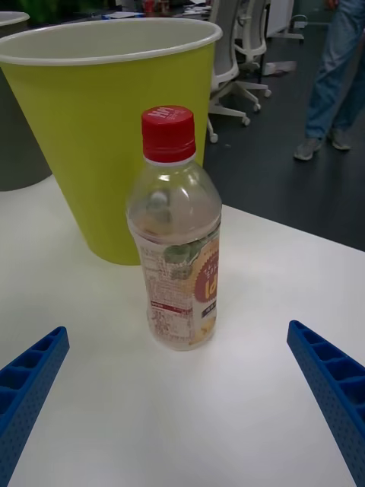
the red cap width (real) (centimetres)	3
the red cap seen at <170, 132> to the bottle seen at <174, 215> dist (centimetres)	5
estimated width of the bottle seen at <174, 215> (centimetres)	6
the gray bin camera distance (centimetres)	49
